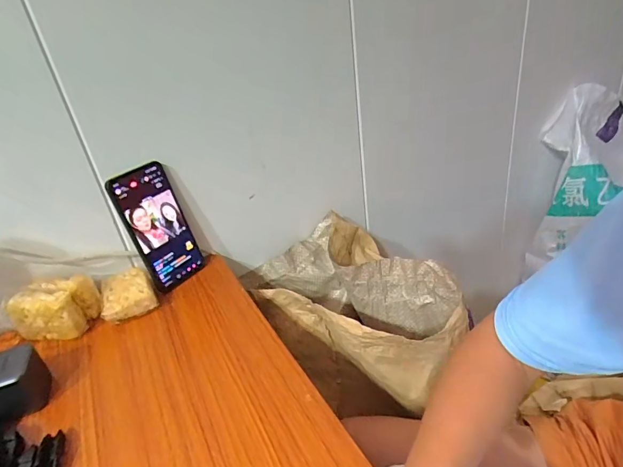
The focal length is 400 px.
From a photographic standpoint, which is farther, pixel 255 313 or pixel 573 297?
pixel 255 313

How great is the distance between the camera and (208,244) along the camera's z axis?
0.618 meters

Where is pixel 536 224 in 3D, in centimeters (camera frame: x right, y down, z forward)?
(58.5, -2.3, 103.8)

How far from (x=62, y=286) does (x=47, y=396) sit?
0.130m

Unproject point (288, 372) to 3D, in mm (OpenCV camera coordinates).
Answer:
(-23, 142, 409)

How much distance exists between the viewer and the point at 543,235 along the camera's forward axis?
95.7cm

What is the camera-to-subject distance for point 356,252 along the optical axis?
2.131 ft

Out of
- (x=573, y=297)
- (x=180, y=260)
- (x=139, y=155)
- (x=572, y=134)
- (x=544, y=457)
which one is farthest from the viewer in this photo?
(x=572, y=134)

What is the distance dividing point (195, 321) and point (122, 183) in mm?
193

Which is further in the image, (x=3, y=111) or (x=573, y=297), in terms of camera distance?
(x=3, y=111)

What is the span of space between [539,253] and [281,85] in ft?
2.632

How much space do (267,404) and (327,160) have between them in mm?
381

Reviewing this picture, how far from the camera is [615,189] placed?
902mm

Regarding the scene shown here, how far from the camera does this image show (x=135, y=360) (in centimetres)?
45.1

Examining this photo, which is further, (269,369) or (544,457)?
(544,457)

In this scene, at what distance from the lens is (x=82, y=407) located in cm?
40.4

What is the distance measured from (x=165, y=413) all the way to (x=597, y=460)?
0.477 metres

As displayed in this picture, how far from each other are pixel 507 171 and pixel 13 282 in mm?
963

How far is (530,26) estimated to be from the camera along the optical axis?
0.700 metres

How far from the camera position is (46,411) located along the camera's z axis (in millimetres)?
404

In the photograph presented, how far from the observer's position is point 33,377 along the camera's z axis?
417 mm

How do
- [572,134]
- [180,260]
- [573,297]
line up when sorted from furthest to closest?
[572,134] > [180,260] > [573,297]

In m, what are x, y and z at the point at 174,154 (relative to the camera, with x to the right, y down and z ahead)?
(-0.230, -0.133, 0.672)
